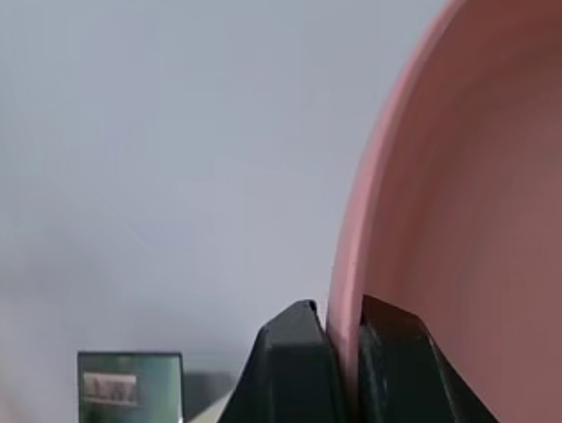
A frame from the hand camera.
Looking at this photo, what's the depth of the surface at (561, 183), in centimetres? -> About 14cm
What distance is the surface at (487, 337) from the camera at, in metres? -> About 0.13m
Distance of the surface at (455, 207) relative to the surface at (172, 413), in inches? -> About 36in
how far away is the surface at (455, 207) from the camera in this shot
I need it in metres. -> About 0.13m
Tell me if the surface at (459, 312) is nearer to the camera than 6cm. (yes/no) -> No
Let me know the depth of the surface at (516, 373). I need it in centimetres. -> About 13cm
